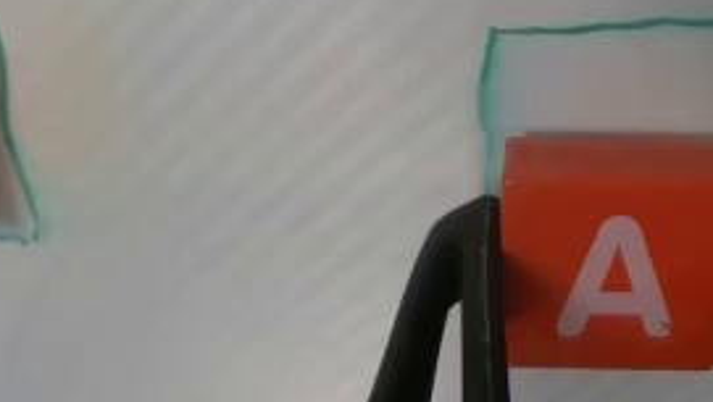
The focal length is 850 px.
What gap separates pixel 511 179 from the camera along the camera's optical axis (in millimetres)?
108

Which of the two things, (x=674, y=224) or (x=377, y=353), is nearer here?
(x=674, y=224)

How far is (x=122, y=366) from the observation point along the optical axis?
0.153 metres

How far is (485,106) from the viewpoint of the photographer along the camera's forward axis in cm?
12.0

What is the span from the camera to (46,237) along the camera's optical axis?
146 millimetres

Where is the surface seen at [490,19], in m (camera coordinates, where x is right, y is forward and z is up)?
(0.018, 0.115, 0.024)

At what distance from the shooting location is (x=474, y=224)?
11.5 centimetres

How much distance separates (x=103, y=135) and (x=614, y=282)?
7.8cm

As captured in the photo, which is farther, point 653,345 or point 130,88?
point 130,88

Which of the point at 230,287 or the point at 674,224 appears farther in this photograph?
the point at 230,287

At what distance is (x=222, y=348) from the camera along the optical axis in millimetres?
147

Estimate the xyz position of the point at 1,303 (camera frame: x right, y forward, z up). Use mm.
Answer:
(-57, 153, -17)

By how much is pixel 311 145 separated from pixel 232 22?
0.065 ft

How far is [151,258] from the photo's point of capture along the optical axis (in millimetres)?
143

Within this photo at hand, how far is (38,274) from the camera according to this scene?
0.149 metres

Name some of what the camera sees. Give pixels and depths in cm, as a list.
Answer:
- block [614,250]: 10.7 cm

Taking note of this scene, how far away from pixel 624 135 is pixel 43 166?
0.087 m

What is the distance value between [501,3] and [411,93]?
1.8 cm
